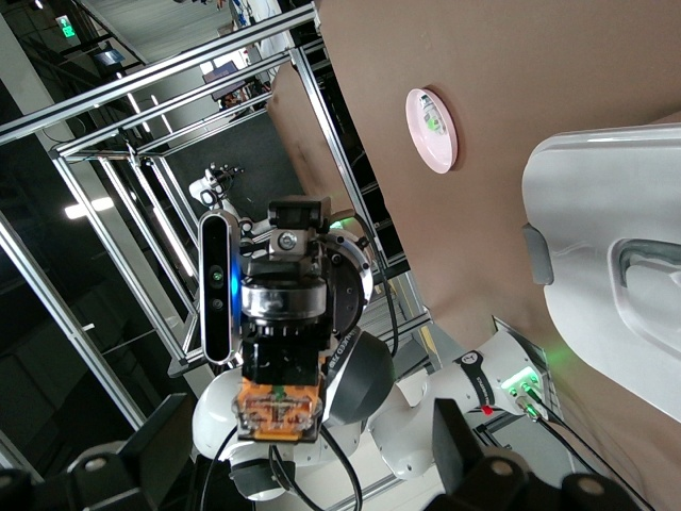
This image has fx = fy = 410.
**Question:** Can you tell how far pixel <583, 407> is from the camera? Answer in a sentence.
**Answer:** The depth is 79.5 cm.

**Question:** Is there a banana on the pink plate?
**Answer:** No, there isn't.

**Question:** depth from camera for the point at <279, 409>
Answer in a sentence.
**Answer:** The camera is 27.3 cm from the point at <279, 409>.

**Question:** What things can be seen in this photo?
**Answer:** A robot arm with a camera on it, a pink plate holding a small item, a white plastic object with grey handles, and a metal frame.

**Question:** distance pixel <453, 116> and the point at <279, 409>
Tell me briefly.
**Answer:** Best guess: 67.0 cm.

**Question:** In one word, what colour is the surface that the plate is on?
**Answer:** Brown

